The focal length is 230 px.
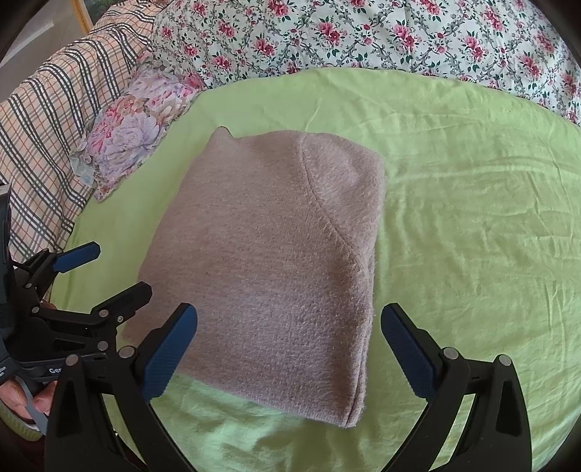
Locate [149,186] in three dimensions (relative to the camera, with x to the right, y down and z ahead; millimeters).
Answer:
(-276, -98, 373)

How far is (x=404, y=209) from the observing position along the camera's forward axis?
215 mm

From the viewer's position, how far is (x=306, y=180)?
0.20 m

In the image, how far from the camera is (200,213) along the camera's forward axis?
0.20 meters

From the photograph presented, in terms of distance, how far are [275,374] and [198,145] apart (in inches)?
16.15

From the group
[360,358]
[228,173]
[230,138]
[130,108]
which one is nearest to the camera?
[360,358]

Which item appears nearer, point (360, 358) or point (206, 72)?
point (360, 358)

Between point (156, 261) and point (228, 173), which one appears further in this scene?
point (228, 173)

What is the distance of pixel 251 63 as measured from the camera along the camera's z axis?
0.39 m

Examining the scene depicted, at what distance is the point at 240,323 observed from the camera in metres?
0.15

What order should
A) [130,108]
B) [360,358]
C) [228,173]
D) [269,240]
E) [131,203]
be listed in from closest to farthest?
[360,358] < [269,240] < [228,173] < [131,203] < [130,108]

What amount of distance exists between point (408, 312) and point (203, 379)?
164mm

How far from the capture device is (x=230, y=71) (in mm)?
440

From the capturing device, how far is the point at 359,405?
0.346 ft

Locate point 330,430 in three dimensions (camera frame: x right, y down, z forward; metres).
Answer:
(0.029, 0.141, 0.116)

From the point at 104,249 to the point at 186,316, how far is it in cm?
35.1

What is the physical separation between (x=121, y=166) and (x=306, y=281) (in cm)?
56.8

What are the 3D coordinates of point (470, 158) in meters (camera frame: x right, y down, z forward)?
(0.231, -0.101, 0.207)

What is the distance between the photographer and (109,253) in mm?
290

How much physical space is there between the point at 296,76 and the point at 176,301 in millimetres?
452

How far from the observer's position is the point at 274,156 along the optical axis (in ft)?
0.74

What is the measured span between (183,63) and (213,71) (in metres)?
0.11

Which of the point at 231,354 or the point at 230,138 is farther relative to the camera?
the point at 230,138
